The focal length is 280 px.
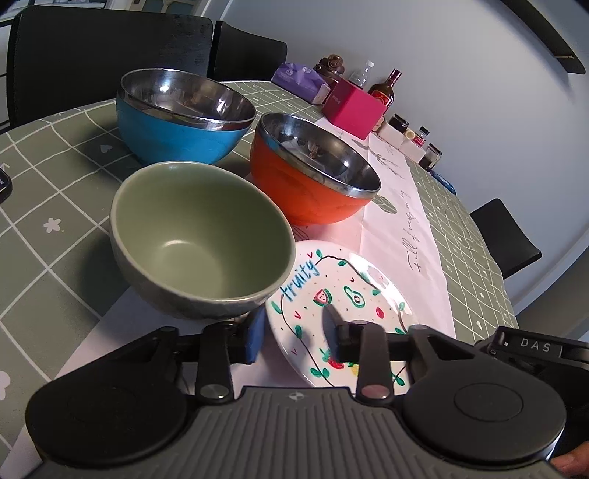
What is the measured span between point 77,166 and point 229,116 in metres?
0.146

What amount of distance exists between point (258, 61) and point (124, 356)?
83.1cm

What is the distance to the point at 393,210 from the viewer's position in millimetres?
422

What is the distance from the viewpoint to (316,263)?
0.224m

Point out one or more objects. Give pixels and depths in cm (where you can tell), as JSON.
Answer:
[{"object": "pink box", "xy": [353, 111], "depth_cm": 63.1}, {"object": "phone", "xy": [3, 182]}, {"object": "purple tissue pack", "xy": [300, 79], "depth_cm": 68.1}, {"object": "orange steel-lined bowl", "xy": [309, 177], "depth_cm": 19.8}, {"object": "green ceramic bowl", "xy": [199, 236], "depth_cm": 17.5}]

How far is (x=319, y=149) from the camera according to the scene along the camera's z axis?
0.275m

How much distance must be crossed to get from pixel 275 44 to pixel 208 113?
27.45 inches

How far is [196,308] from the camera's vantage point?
0.101 meters

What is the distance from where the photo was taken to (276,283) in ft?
0.395

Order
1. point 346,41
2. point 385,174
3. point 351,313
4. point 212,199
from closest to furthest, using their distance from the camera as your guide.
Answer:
point 212,199 < point 351,313 < point 385,174 < point 346,41

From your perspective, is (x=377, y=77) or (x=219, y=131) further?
(x=377, y=77)

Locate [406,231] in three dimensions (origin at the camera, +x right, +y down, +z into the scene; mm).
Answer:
(167, -22, 389)

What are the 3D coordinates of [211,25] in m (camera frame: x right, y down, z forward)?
(-0.168, -0.439, 0.396)

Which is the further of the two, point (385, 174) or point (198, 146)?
point (385, 174)

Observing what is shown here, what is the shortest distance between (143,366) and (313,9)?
1.179 meters

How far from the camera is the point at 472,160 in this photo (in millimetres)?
911

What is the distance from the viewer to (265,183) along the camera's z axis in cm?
22.1

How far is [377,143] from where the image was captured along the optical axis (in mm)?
778
